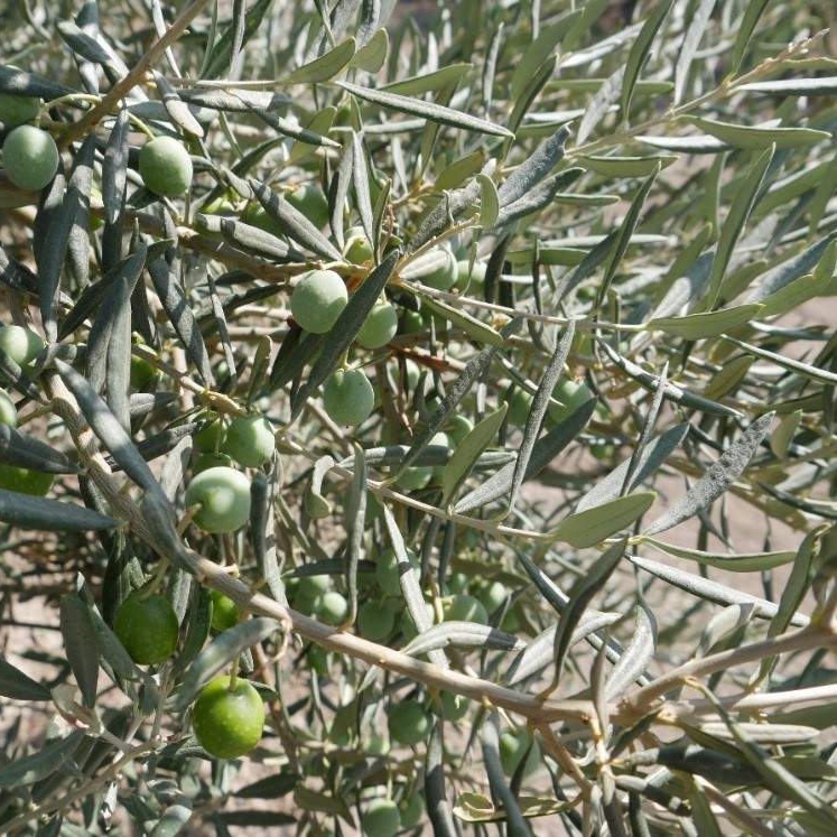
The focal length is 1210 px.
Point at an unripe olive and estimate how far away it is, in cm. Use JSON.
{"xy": [229, 717], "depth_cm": 33.4}
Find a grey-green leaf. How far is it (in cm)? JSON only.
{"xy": [24, 510], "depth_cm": 29.1}
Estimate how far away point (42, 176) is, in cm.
35.5
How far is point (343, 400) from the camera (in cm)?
38.8
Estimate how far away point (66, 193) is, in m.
0.358
